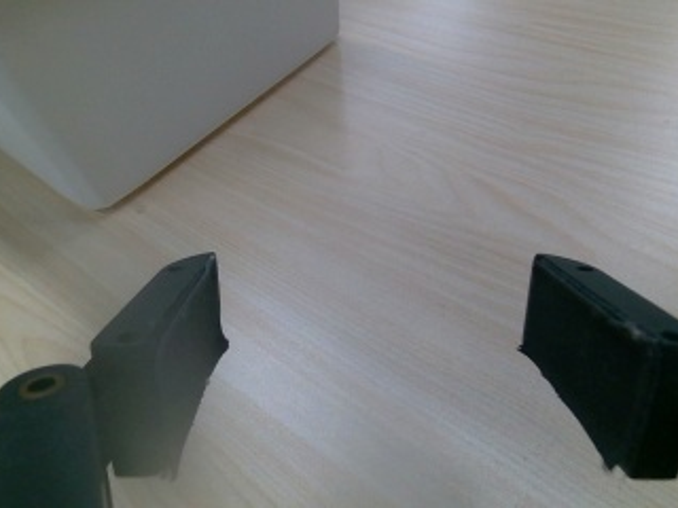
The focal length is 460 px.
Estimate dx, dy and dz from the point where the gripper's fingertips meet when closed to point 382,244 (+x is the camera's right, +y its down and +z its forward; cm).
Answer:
(1.3, -1.1, 10.4)

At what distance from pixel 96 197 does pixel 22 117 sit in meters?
0.05

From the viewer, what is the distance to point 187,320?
80mm

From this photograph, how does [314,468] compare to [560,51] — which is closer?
[314,468]

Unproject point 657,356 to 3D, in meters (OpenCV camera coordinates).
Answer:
(0.047, 0.015, 0.068)

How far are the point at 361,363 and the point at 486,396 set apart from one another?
0.157 ft

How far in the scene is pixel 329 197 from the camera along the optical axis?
23.8 cm

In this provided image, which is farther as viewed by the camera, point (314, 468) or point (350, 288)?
point (350, 288)

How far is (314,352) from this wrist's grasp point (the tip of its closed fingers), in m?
0.08

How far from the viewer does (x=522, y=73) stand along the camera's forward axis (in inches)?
11.36

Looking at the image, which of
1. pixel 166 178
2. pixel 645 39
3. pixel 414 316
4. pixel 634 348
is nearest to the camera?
pixel 634 348

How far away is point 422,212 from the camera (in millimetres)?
226

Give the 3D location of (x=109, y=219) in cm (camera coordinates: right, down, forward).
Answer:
(-12.3, -1.9, 24.3)

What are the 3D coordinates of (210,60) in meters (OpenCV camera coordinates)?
(-0.069, -0.105, 0.247)

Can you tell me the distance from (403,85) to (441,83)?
0.02 m

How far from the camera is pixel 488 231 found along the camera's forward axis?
0.707ft

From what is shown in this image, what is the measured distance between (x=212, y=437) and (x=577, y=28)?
337 millimetres

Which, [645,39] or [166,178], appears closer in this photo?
[166,178]

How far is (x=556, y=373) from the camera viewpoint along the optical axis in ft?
0.30

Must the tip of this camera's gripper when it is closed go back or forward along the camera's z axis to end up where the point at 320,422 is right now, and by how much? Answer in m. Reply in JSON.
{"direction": "forward", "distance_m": 0.057}

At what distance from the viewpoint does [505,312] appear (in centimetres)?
19.0

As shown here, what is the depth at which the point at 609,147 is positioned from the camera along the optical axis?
0.24m

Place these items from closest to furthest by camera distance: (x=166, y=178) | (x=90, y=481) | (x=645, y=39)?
(x=90, y=481) → (x=166, y=178) → (x=645, y=39)

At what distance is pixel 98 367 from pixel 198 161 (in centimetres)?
21.4

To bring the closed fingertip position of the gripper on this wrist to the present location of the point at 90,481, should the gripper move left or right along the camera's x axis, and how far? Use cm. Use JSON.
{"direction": "left", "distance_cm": 3.4}

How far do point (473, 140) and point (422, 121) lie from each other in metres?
0.03

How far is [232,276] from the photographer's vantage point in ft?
0.70
